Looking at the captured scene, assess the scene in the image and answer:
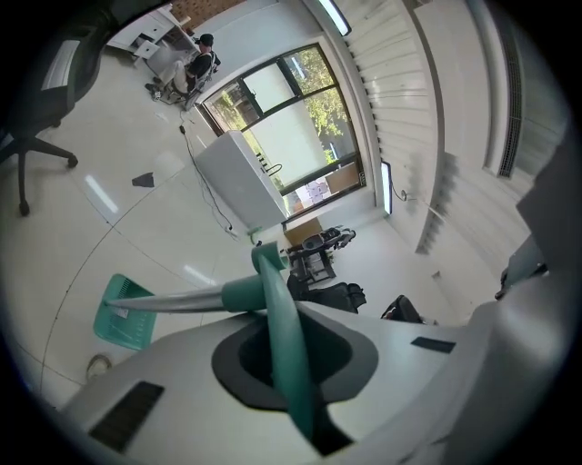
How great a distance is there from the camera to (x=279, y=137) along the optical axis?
429.5 centimetres

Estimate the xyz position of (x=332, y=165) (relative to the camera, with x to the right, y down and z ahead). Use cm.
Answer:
(157.7, -264.8, 513.7)

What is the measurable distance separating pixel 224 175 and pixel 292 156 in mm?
3103

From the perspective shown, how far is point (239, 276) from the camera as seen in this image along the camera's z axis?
2264 mm

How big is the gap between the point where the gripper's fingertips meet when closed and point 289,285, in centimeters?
254.9

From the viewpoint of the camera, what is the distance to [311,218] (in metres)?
6.018

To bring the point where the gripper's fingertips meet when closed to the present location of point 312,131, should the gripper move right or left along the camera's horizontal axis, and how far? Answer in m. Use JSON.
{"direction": "right", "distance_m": 0.681}

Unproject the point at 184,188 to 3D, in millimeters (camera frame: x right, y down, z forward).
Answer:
(-1753, -697, 1843)

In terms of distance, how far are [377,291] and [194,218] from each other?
5541 mm

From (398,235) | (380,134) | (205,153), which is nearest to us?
(205,153)

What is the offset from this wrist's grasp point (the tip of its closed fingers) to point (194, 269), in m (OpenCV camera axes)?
(-1.241, 0.419, 1.375)

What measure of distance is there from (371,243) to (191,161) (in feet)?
21.364

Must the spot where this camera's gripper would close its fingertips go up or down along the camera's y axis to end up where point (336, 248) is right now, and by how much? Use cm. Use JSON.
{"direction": "down", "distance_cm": 57.2}

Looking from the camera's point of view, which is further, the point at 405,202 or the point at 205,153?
the point at 405,202

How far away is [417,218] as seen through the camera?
12.155 feet

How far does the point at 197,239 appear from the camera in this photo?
1.754 meters

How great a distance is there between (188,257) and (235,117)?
15.340 ft

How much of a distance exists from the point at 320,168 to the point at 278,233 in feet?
10.760

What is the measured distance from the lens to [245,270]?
2.515 meters

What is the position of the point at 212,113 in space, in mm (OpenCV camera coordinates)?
(-2663, -3899, 3359)

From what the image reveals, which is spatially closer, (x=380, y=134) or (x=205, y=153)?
(x=205, y=153)

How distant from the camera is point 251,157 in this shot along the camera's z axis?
2.807 metres

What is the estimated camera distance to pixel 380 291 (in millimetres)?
4148

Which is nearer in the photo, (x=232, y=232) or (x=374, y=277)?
(x=232, y=232)

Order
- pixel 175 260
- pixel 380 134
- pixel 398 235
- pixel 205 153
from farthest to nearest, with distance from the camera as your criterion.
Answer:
pixel 398 235, pixel 380 134, pixel 205 153, pixel 175 260

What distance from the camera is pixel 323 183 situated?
5599 millimetres

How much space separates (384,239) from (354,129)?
4.562m
